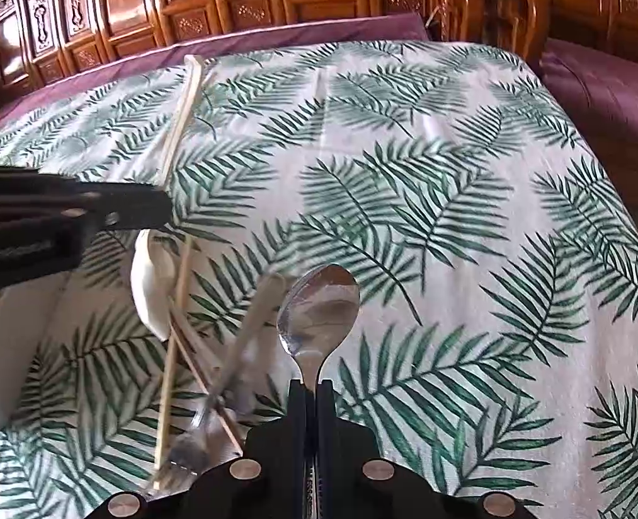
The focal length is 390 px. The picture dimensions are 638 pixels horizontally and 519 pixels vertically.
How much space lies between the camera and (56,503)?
16.9 centimetres

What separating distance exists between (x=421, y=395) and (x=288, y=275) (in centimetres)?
12.1

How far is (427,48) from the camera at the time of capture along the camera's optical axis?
1.736 ft

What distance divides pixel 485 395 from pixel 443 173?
0.198m

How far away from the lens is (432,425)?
19.1 centimetres

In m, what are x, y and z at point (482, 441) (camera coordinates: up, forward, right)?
(-0.096, 0.180, 0.090)

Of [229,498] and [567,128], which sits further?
[567,128]

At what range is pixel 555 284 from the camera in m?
0.239

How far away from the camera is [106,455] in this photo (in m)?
0.192

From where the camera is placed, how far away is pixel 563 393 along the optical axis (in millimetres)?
189

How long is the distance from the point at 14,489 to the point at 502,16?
1.046m

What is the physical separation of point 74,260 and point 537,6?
0.767 metres

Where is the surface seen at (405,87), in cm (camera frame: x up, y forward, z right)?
(21.4, 44.2, 10.7)

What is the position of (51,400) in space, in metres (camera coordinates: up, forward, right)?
(-0.098, 0.219, -0.195)

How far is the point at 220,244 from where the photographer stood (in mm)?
296

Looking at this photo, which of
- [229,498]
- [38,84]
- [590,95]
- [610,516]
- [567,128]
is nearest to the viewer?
[229,498]

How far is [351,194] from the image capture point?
1.041 feet

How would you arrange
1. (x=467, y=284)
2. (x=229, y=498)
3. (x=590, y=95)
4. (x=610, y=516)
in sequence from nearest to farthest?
1. (x=229, y=498)
2. (x=610, y=516)
3. (x=467, y=284)
4. (x=590, y=95)

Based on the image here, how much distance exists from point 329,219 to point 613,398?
0.241 meters

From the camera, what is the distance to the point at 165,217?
0.178 meters

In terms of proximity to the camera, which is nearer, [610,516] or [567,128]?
[610,516]

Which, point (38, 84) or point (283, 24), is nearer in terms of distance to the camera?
point (283, 24)

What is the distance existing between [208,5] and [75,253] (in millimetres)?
1325
